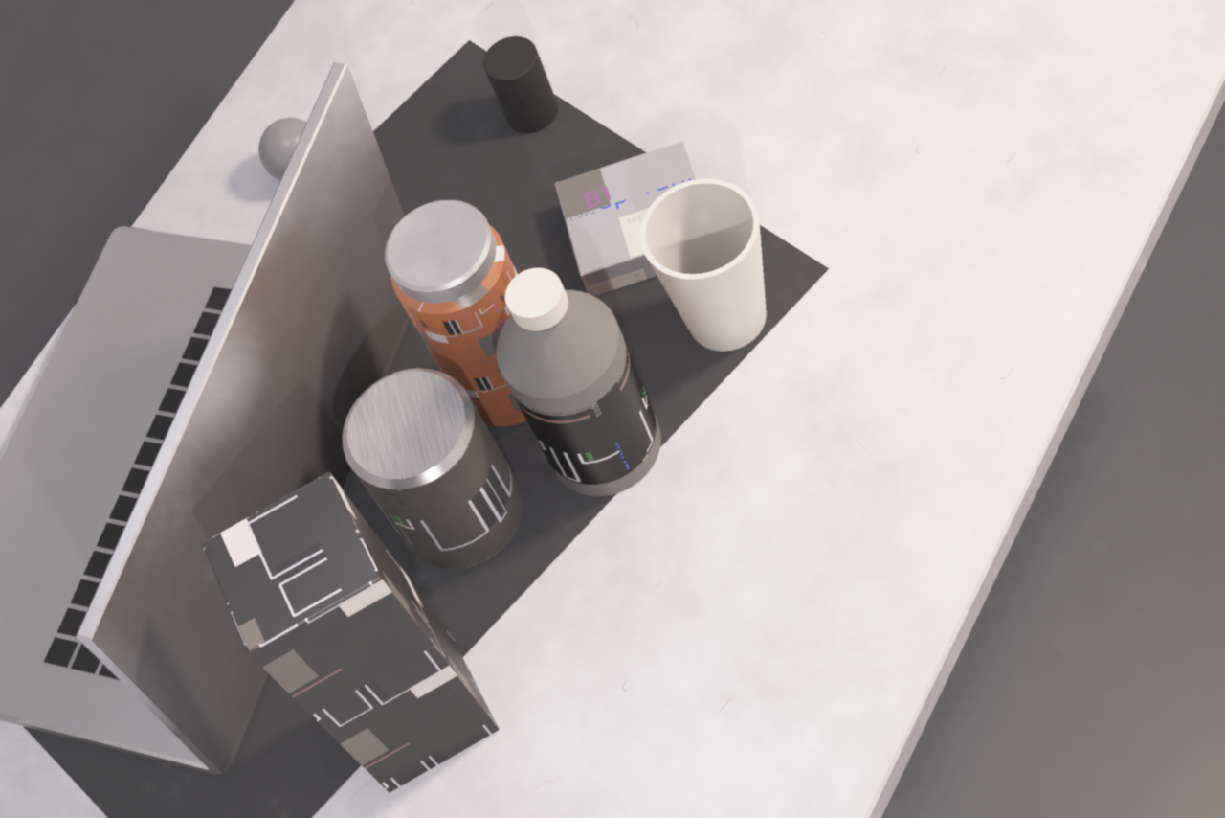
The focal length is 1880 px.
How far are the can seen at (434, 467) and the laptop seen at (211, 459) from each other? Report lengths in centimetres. 11.7
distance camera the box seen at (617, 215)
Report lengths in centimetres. 115.3
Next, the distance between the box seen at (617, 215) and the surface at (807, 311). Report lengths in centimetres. 13.2
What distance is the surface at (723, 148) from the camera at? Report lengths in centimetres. 119.3
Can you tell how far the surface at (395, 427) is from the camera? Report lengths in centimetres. 101.0
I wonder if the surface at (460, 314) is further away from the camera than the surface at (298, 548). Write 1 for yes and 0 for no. 1
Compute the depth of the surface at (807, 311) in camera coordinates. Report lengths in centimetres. 112.0
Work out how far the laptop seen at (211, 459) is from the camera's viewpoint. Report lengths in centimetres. 94.6
